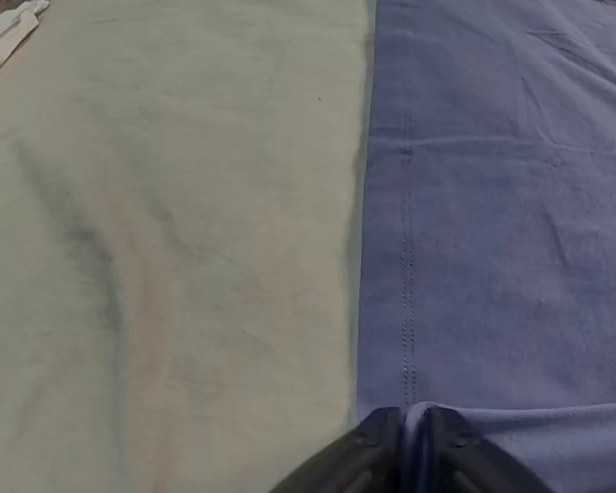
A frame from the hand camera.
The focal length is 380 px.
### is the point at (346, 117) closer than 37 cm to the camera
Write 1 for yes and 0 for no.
1

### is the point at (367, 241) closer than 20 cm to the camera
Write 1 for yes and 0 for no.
1

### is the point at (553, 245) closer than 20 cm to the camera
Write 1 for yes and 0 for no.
1

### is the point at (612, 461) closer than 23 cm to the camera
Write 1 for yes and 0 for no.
1

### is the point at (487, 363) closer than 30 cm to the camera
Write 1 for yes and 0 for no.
1

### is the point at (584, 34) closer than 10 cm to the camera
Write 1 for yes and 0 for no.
0

